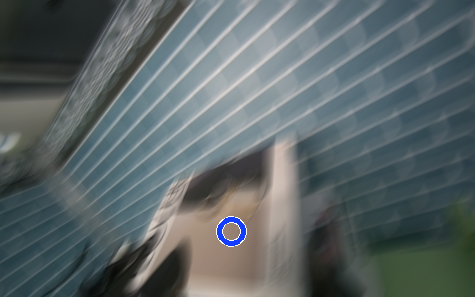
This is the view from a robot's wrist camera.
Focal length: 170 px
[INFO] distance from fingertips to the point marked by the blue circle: 4.1 inches
